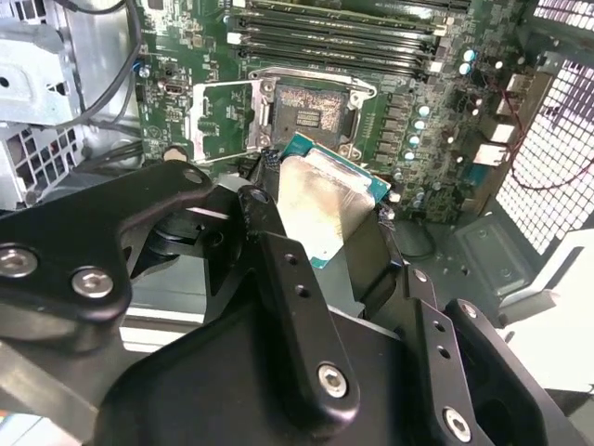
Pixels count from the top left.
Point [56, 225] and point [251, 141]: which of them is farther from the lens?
Of the pair point [56, 225] and point [251, 141], the one farther out is point [251, 141].
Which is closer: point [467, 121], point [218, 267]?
In the comparison between point [467, 121] and point [218, 267], the closer to the camera is point [218, 267].
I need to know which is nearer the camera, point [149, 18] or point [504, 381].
Of point [149, 18] and point [504, 381], the camera is closer to point [504, 381].
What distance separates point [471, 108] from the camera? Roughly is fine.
Point [471, 108] lies at roughly 30 centimeters from the camera.
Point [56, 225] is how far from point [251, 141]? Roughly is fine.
distance from point [251, 141] to point [56, 225] is roughly 26 centimeters
